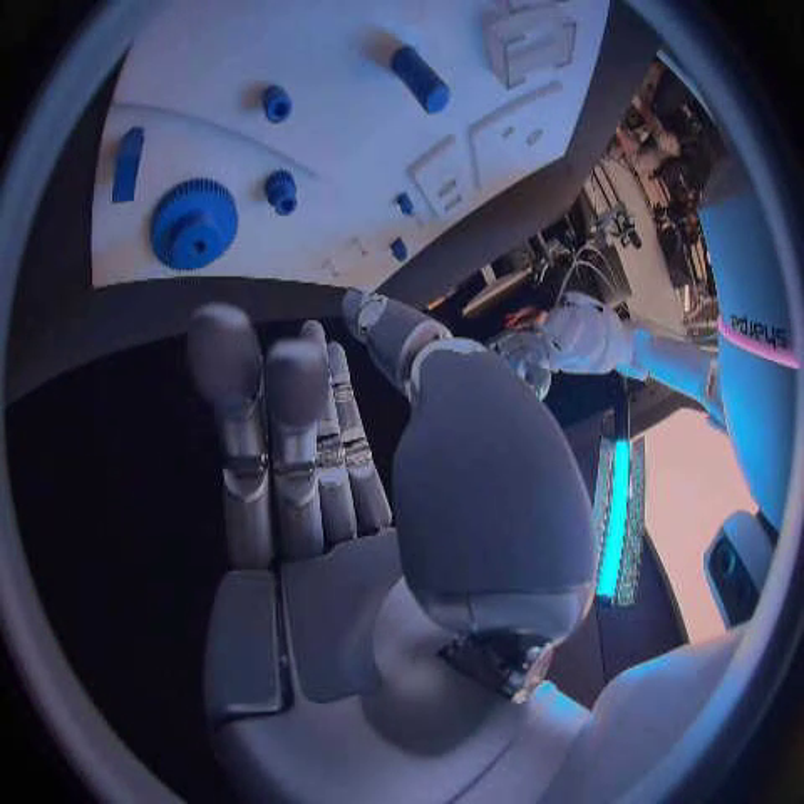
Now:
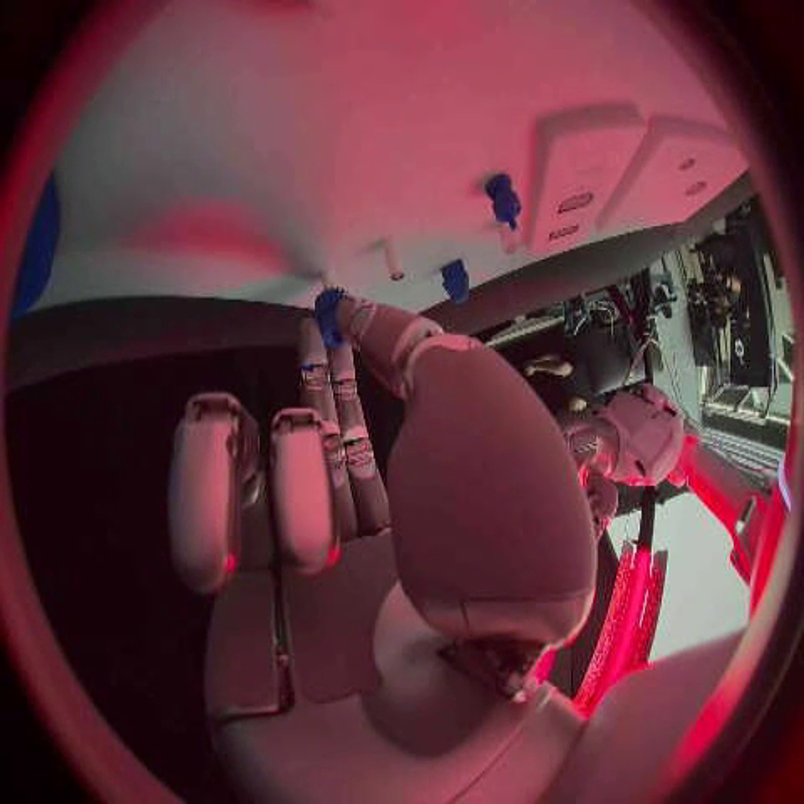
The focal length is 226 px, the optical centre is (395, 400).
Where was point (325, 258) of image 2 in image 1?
[328, 253]
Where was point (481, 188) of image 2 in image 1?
[394, 202]
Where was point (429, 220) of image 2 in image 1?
[374, 223]
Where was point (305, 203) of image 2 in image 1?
[320, 230]
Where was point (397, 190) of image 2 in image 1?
[356, 216]
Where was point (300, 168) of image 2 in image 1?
[319, 218]
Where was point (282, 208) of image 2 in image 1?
[312, 234]
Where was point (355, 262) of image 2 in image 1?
[342, 252]
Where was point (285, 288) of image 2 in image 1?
[308, 273]
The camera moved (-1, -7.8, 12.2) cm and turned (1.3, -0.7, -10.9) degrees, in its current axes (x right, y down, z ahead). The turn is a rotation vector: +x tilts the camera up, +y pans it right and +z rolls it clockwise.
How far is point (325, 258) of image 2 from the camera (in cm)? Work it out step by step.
Same point in image 1: (328, 253)
Lens distortion: too large to triangulate
Depth by eye ≈ 11.1 cm
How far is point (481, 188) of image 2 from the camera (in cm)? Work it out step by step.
Same point in image 1: (394, 202)
Lens distortion: too large to triangulate
Depth by eye ≈ 8.8 cm
